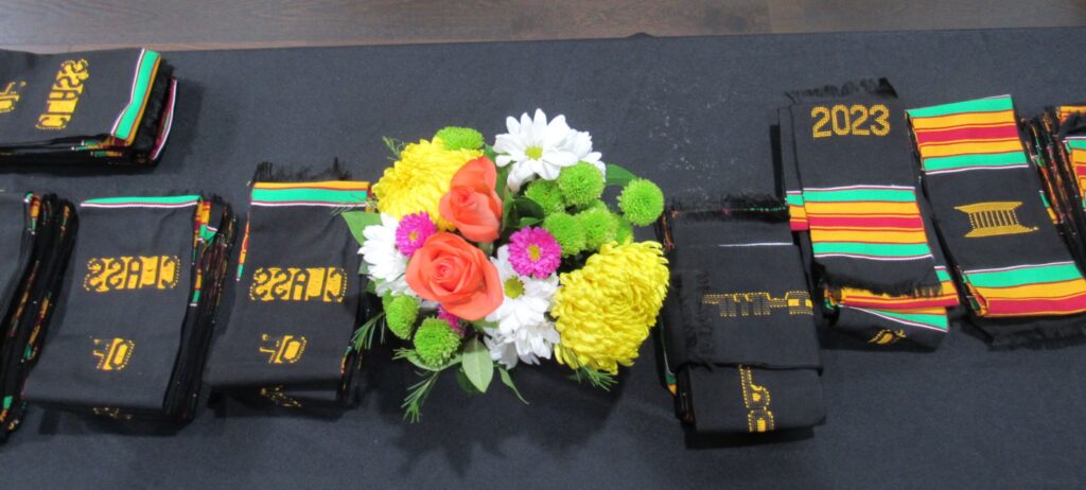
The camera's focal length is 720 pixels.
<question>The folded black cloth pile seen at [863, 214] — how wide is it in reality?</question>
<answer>Just about 12.7 centimeters.</answer>
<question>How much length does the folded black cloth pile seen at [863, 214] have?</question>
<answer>Roughly 26.2 centimeters.</answer>
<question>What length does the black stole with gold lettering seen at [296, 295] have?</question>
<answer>Around 21.8 centimeters long.</answer>
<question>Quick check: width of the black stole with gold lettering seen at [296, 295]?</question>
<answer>roughly 11.6 centimeters</answer>
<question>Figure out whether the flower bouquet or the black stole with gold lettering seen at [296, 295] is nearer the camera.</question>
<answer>The nearer one is the flower bouquet.</answer>
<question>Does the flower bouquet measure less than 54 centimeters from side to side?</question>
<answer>Yep.</answer>
